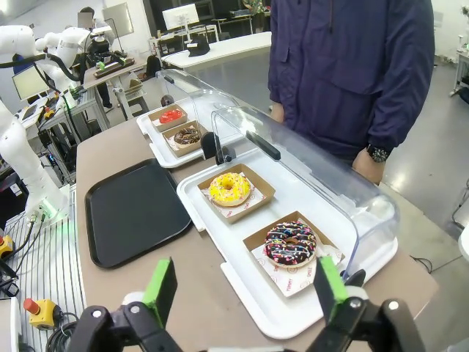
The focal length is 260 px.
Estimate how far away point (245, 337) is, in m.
0.369
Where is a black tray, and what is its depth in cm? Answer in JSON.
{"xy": [135, 212], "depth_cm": 63.2}
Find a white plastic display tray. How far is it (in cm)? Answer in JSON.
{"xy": [281, 317], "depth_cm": 38.3}
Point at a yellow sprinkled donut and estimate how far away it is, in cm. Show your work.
Position in the image: (230, 188)
Endpoints: (209, 189), (250, 189)
Span in pixels = 250 - 209 = 41 px
Physical span ≈ 9.2 cm
Depth = focal length · physical span / span in pixels = 260 · 9.2 / 41 = 58.3 cm
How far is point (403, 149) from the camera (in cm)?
184.0
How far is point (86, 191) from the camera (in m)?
0.740
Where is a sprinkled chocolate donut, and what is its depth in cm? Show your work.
Position in the image: (290, 242)
Endpoints: (264, 247), (315, 242)
Span in pixels = √((315 - 264)² + (247 - 242)²) = 51 px
Physical span ≈ 9.0 cm
Depth = focal length · physical span / span in pixels = 260 · 9.0 / 51 = 45.9 cm
